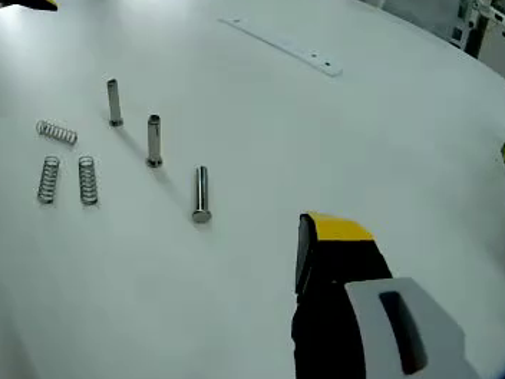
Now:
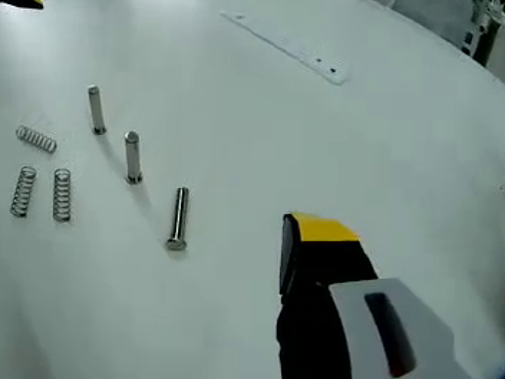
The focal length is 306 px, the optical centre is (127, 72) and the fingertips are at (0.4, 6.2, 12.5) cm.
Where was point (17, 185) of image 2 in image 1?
[42, 174]
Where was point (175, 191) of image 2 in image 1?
[194, 170]
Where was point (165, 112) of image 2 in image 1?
[175, 108]
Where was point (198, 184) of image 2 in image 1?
[214, 165]
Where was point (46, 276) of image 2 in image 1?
[77, 257]
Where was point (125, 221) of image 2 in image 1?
[148, 201]
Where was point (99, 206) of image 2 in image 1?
[122, 189]
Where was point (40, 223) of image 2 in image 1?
[67, 207]
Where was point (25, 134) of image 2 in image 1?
[45, 128]
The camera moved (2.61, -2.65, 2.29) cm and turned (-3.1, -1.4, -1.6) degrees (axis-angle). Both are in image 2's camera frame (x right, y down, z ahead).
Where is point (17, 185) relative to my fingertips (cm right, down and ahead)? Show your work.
Match in image 1: (42, 174)
Lens distortion: too large to triangulate
Depth ≈ 27.4 cm
Right of the camera ≈ -10.8 cm
Down from the camera ≈ 11.2 cm
Offset = (right, down, depth) - fingertips = (-10.8, 11.2, 27.4) - (0.4, 6.2, 12.5) = (-11.2, 5.0, 14.9) cm
If I closed now, would that point be between the fingertips? no
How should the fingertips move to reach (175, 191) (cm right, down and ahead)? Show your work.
Match in image 1: (194, 170)
Lens distortion: small
Without the rotation = (194, 170) rotated by (3.1, 1.4, 1.6) degrees = (198, 154)
Parallax in y = 154 - 191 = -37 px
Pixels from centre = 154 - 72 = 82 px
Depth = (focal length × move down - pixels from centre × move ahead) / parallax = (306 × (-2.65) - 82 × 2.29) / (-37) = (-810.9 - 187.78) / (-37) = -998.68 / (-37) = 27.0 cm
Right of the camera ≈ 4.5 cm
Down from the camera ≈ 11.2 cm
Offset = (right, down, depth) - fingertips = (4.5, 11.2, 27.0) - (0.4, 6.2, 12.5) = (4.1, 5.0, 14.5) cm
If I closed now, would that point be between the fingertips? no
